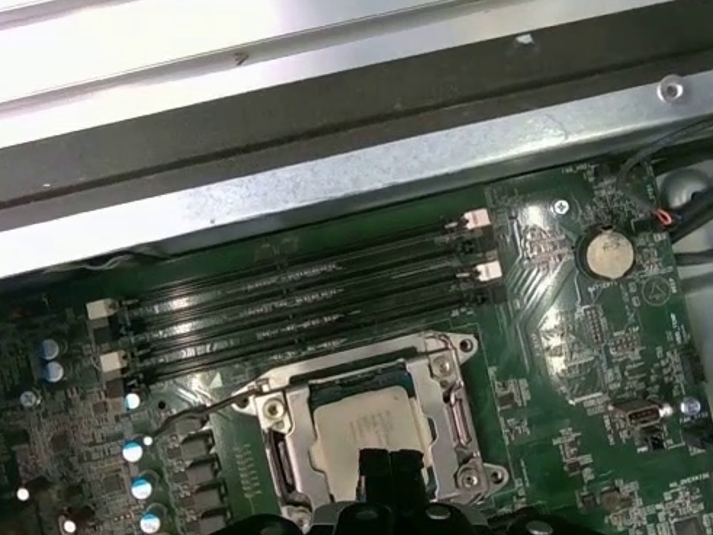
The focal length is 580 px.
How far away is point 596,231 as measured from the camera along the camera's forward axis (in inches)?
9.35

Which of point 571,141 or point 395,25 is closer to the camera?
point 571,141

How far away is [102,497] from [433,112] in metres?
0.216

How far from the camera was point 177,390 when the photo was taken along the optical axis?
23.2 centimetres

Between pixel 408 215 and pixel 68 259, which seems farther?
pixel 408 215

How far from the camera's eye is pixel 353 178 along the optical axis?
0.287ft

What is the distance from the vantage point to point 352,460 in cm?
22.8

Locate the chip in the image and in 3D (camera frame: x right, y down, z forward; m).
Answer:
[344, 439], at (-0.005, 0.068, 0.228)

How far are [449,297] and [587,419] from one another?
0.078 m

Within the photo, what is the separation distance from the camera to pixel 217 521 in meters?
0.227

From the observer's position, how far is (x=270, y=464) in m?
0.227

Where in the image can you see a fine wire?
(204,407)

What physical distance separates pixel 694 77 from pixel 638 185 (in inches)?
6.52

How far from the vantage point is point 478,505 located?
0.783 feet

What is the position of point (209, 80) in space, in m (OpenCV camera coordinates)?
(-0.067, -0.085, 0.260)

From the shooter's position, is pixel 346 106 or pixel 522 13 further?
pixel 522 13

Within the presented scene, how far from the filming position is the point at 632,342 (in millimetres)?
243

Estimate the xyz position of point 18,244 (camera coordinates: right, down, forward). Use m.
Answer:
(-0.050, -0.003, 0.085)

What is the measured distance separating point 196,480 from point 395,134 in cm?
18.7
